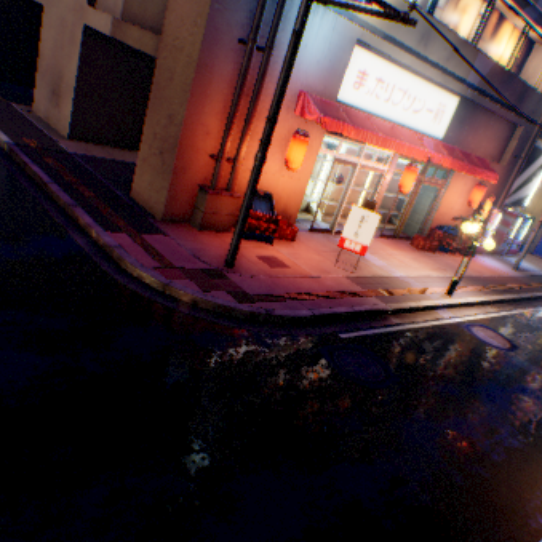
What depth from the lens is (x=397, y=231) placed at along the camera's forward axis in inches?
775

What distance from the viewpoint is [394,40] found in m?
14.8

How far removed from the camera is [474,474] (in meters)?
7.23

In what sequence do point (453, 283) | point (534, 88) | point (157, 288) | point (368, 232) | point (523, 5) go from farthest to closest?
1. point (534, 88)
2. point (523, 5)
3. point (453, 283)
4. point (368, 232)
5. point (157, 288)

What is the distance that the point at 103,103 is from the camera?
1741cm

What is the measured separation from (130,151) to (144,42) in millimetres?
5375

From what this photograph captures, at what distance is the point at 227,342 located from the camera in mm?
8720

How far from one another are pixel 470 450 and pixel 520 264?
61.1ft

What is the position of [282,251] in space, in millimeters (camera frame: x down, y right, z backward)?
(-414, 365, -13687)

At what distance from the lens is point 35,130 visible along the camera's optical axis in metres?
17.0

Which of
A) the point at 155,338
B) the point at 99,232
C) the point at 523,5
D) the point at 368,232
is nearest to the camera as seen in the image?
the point at 155,338

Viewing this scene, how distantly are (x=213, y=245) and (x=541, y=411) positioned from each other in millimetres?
8172

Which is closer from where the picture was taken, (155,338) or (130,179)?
(155,338)

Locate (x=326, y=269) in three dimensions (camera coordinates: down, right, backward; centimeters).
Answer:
(4, 154, -1353)

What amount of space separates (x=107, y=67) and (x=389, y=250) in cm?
1059

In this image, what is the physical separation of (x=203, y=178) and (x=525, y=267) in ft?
57.2

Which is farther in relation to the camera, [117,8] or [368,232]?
[117,8]

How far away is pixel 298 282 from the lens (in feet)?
39.1

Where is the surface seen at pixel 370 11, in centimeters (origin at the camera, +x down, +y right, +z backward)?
(-406, 164, -866)

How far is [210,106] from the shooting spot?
482 inches

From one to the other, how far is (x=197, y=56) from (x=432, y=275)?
31.5 feet

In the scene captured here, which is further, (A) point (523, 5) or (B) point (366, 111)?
(A) point (523, 5)

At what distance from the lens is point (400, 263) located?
54.7ft
